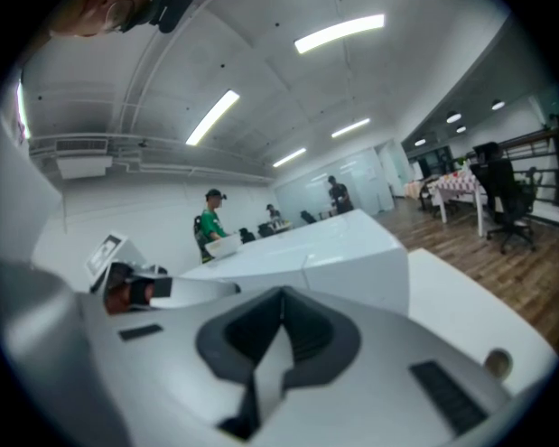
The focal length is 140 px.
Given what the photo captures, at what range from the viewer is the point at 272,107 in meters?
2.867

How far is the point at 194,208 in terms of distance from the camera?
303.8cm

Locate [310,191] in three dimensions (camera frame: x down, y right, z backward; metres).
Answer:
(-1.250, 1.212, -5.205)

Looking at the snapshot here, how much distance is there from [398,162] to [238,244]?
5.941 m

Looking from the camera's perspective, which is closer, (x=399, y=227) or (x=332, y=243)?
(x=332, y=243)

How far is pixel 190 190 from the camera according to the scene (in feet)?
9.934

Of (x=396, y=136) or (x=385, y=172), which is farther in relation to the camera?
(x=385, y=172)

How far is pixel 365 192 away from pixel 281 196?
330.4 centimetres

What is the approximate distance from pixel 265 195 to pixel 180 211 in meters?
3.390

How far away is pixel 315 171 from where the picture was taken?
4978 mm

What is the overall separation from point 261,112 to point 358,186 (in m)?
3.934

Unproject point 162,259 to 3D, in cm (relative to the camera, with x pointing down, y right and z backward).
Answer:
(72.9, -234.8, -219.2)

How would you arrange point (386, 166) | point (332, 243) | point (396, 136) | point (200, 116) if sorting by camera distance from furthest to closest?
1. point (386, 166)
2. point (396, 136)
3. point (200, 116)
4. point (332, 243)

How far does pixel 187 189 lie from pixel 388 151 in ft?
22.322

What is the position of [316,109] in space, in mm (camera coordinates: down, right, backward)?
(-3463, 1115, -3322)

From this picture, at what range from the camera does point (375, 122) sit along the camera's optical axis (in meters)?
3.575

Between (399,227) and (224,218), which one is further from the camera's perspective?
(224,218)

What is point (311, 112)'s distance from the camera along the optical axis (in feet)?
11.229

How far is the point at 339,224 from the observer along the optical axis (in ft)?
0.909

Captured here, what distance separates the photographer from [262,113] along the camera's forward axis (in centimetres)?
299.5

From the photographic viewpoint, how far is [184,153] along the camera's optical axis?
2.805 meters

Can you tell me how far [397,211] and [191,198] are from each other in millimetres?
5809

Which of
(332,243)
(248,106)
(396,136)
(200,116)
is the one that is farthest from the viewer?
(396,136)
